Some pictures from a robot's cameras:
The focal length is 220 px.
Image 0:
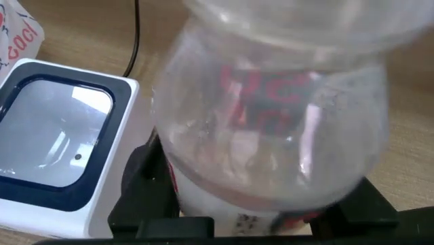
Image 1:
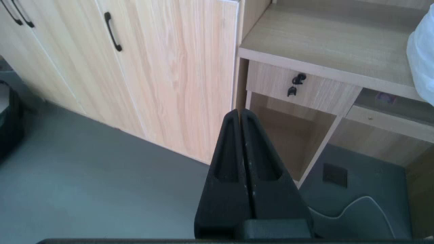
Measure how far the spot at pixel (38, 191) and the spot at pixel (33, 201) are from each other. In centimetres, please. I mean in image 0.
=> About 0.6 centimetres apart.
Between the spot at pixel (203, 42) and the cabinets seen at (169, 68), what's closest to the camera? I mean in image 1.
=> The spot at pixel (203, 42), it seems.
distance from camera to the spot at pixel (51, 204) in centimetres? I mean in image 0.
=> Roughly 13.0 centimetres from the viewpoint.
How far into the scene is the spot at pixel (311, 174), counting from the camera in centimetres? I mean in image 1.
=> 105.7 centimetres, roughly.
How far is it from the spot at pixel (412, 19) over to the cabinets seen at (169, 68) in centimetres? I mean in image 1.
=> About 73.6 centimetres.
